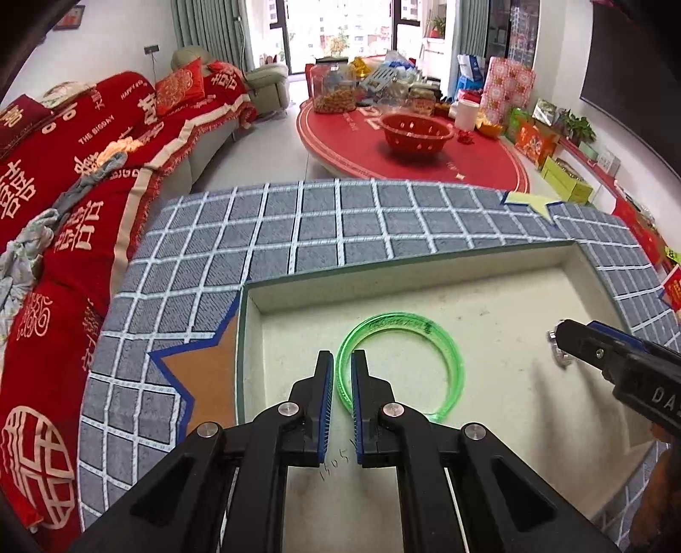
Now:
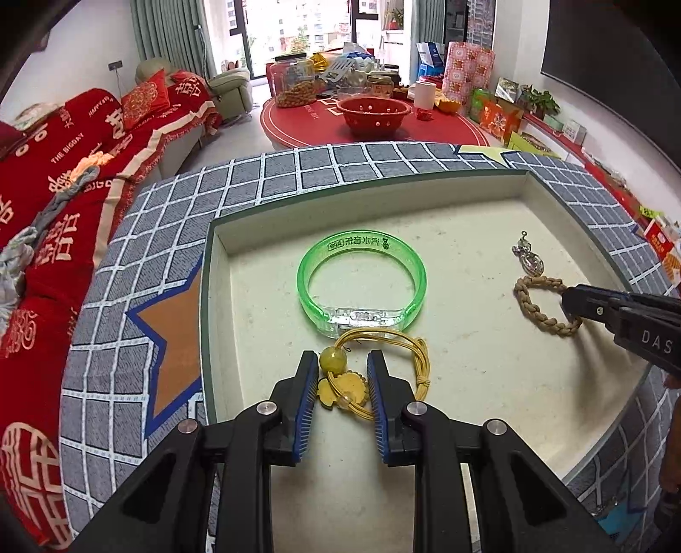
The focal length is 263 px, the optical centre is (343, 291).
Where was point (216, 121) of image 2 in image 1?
[251, 115]
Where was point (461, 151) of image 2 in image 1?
[508, 201]
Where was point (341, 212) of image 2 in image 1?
[386, 285]
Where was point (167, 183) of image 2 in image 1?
[195, 200]
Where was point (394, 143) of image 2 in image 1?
[441, 186]
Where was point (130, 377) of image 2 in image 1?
[156, 425]
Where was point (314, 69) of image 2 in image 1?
[355, 75]
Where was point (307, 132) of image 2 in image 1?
[345, 144]
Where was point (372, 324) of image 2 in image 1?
hidden
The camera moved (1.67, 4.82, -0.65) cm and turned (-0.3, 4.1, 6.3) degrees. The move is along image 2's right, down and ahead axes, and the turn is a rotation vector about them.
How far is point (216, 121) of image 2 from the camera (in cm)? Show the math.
Same point in image 1: (251, 115)
Lens distortion: too large to triangulate
Estimated depth ≈ 156.8 cm
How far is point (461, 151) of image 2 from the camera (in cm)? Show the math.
Same point in image 1: (508, 201)
Lens distortion: too large to triangulate
Estimated depth ≈ 27.8 cm
